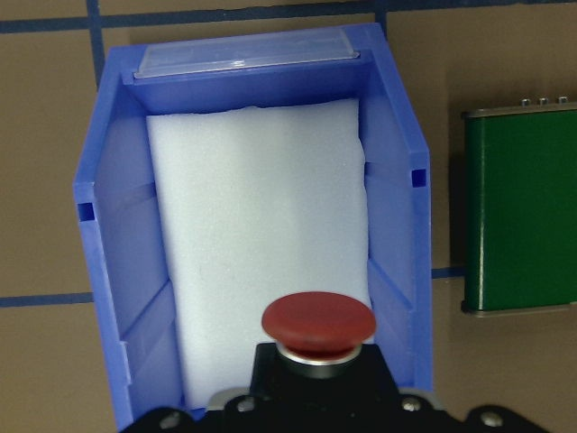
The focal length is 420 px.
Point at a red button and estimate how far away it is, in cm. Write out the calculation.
Position in the image: (319, 325)
Opposite edges: (262, 325), (375, 325)
Apparent size = 375 − 262 = 113 px
Actual size ≈ 3.7 cm
Distance from the camera = focal length × actual size / apparent size = 420 × 3.7 / 113 = 13.8 cm
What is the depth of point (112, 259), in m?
0.25
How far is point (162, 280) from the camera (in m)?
0.34
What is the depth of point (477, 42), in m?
0.36
